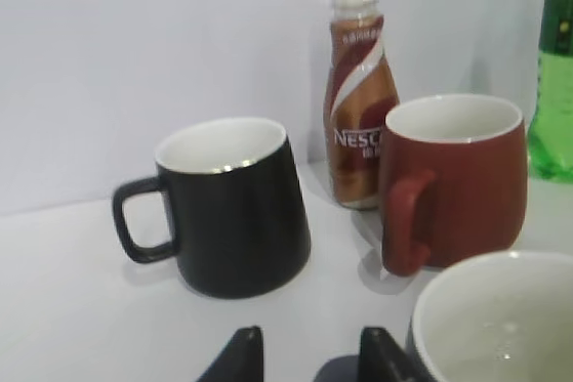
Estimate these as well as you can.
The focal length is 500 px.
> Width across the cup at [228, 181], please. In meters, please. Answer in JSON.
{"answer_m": 0.112}
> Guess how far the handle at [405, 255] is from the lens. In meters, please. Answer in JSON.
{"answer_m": 0.270}
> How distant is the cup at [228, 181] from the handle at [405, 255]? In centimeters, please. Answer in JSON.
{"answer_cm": 10.3}
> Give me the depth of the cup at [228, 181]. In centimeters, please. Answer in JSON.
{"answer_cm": 27.2}
